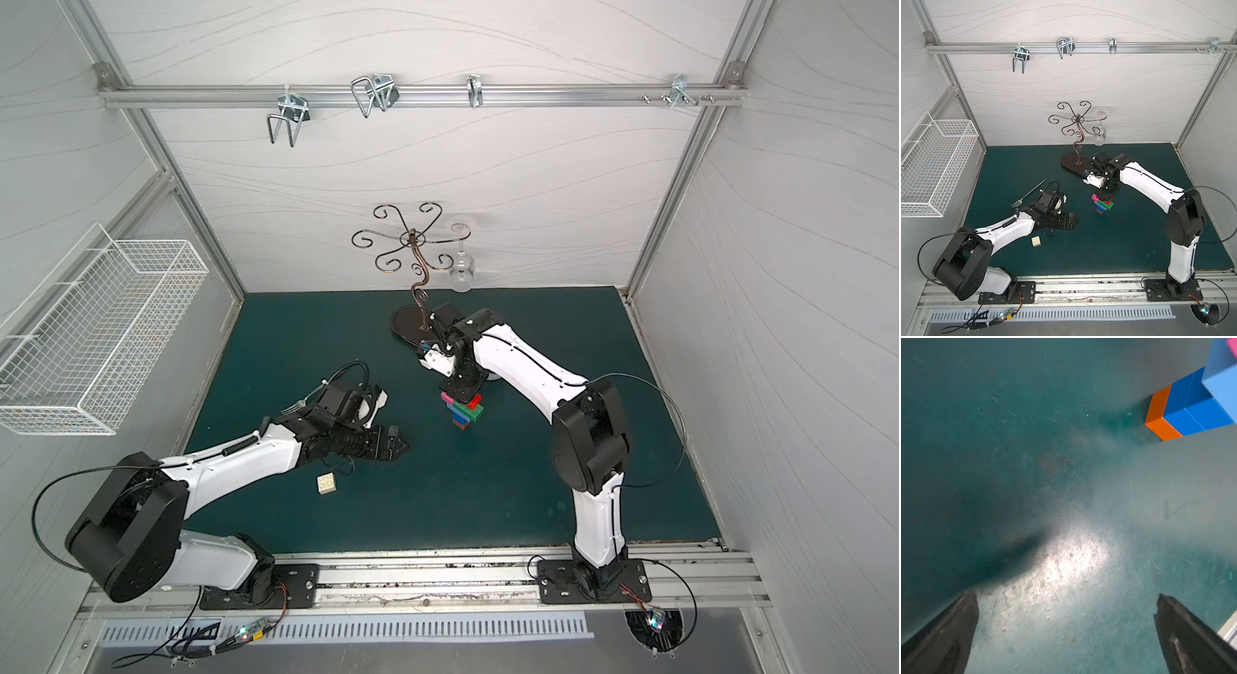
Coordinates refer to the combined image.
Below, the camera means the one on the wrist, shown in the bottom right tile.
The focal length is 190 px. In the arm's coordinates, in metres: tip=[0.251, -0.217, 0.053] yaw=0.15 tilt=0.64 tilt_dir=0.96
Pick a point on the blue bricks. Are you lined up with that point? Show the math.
Blue bricks: pixel (1192, 407)
Spot straight below the gripper: (1040, 577)
Offset right in the picture ≈ 0.100 m
Offset up in the picture ≈ 0.112 m
Picture right, in the arm's axes = (cos(yaw), sin(yaw)) = (cos(0.15), sin(0.15)) = (0.989, 0.149)
Picture up, in the arm's axes = (-sin(yaw), cos(yaw)) = (-0.149, 0.989)
Move = offset right × picture right + offset up × picture up = 0.100 × (0.989, 0.149) + 0.112 × (-0.149, 0.989) = (0.082, 0.126) m
Goal = tip + move = (0.251, -0.217) + (0.082, 0.126) = (0.333, -0.091) m
Distance to move = √(0.082² + 0.126²) = 0.150 m
Lined up (within 0.02 m)? 0.150 ≥ 0.02, so no
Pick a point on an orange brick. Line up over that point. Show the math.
Orange brick: pixel (1159, 416)
Spot straight below the gripper: (1040, 577)
Offset right in the picture ≈ 0.098 m
Offset up in the picture ≈ 0.115 m
Picture right, in the arm's axes = (cos(yaw), sin(yaw)) = (cos(0.15), sin(0.15)) = (0.989, 0.149)
Picture up, in the arm's axes = (-sin(yaw), cos(yaw)) = (-0.149, 0.989)
Move = offset right × picture right + offset up × picture up = 0.098 × (0.989, 0.149) + 0.115 × (-0.149, 0.989) = (0.080, 0.128) m
Goal = tip + move = (0.251, -0.217) + (0.080, 0.128) = (0.331, -0.089) m
Distance to move = √(0.080² + 0.128²) = 0.151 m
Lined up already (within 0.02 m)? 0.151 ≥ 0.02, so no
